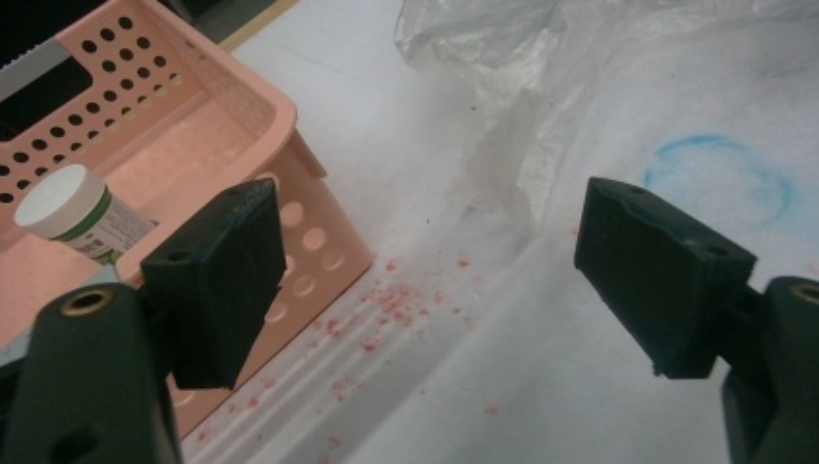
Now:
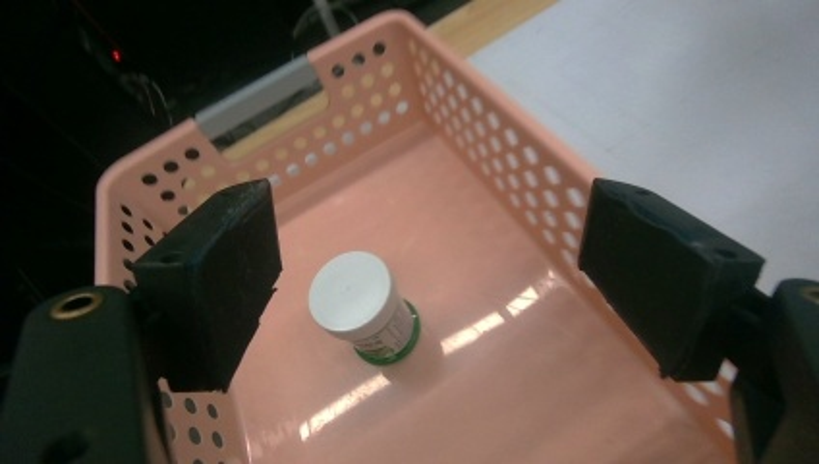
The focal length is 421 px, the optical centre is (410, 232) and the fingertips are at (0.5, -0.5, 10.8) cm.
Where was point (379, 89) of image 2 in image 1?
[142, 62]
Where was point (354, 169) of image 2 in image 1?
[147, 137]
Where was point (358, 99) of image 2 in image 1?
[123, 72]
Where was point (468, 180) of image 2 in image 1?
[242, 134]
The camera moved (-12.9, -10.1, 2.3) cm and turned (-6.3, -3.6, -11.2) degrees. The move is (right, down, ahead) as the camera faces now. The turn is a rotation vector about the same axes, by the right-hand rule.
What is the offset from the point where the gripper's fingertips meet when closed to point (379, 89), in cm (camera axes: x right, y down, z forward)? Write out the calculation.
In image 1: (142, 62)
Lens distortion: small
Without the rotation = (142, 62) rotated by (6.3, 3.6, 11.2) degrees = (206, -36)
Parallax in x = 206 − 379 = -173 px
Pixels from centre = 206 − 410 = -204 px
Depth = (focal length × move right − pixels from centre × move ahead) / parallax = (421 × (-12.9) − (-204) × 2.3) / (-173) = (-5430.9 − (-469.2)) / (-173) = -4961.7 / (-173) = 28.7 cm
Right of the camera = (x − centre x) × depth / focal length = (379 − 410) × 28.7 / 421 = -2.1 cm
Down from the camera = (y − centre y) × depth / focal length = (89 − 232) × 28.7 / 421 = -9.7 cm
From the fingertips = (right, down, depth) − fingertips = (-2.1, -9.7, 28.7) − (0.5, -0.5, 10.8) = (-2.6, -9.2, 17.9) cm
If I closed now, would that point be between the fingertips? no
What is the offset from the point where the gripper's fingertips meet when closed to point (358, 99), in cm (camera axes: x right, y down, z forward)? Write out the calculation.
In image 1: (123, 72)
Lens distortion: small
Without the rotation = (123, 72) rotated by (6.3, 3.6, 11.2) degrees = (186, -28)
Parallax in x = 186 − 358 = -172 px
Pixels from centre = 186 − 410 = -224 px
Depth = (focal length × move right − pixels from centre × move ahead) / parallax = (421 × (-12.9) − (-224) × 2.3) / (-172) = (-5430.9 − (-515.2)) / (-172) = -4915.7 / (-172) = 28.6 cm
Right of the camera = (x − centre x) × depth / focal length = (358 − 410) × 28.6 / 421 = -3.5 cm
Down from the camera = (y − centre y) × depth / focal length = (99 − 232) × 28.6 / 421 = -9.0 cm
From the fingertips = (right, down, depth) − fingertips = (-3.5, -9.0, 28.6) − (0.5, -0.5, 10.8) = (-4.0, -8.5, 17.8) cm
If I closed now, would that point be between the fingertips? no
